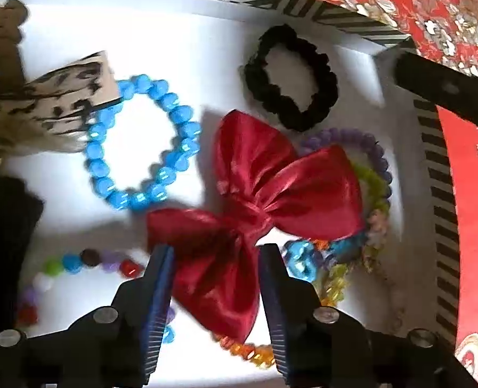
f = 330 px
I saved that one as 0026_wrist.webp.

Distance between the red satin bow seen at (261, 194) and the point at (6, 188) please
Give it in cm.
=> 11.4
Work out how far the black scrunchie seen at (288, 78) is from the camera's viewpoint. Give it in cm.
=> 19.2
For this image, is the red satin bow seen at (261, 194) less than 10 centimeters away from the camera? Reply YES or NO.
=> NO
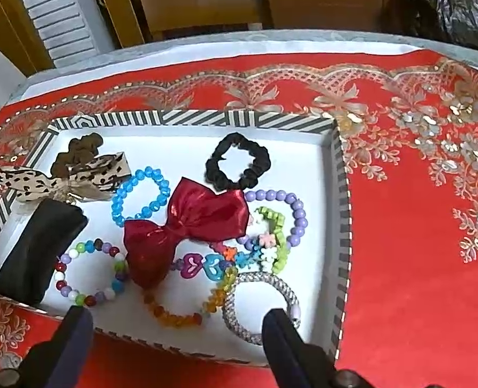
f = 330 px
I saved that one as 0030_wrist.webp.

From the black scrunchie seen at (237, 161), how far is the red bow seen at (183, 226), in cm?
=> 9.7
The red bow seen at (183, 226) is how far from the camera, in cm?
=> 25.8
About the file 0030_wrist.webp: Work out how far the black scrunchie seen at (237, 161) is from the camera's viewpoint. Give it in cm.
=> 32.4
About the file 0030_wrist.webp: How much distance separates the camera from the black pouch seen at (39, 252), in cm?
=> 24.6
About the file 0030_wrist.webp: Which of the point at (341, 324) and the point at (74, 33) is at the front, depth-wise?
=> point at (341, 324)
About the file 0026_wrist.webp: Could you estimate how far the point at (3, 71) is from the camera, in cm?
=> 12.1
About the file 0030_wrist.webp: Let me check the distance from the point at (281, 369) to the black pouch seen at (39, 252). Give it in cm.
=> 24.3
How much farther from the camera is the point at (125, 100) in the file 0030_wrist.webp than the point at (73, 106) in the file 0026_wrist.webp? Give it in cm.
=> 28.9
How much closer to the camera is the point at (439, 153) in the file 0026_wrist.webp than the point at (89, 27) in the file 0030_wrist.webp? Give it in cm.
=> 75.3
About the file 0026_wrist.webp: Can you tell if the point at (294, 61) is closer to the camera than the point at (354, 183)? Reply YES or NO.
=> NO
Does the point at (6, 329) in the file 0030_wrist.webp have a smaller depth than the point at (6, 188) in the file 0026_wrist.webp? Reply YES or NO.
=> NO
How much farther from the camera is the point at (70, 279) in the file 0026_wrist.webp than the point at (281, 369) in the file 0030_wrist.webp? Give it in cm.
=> 3.8
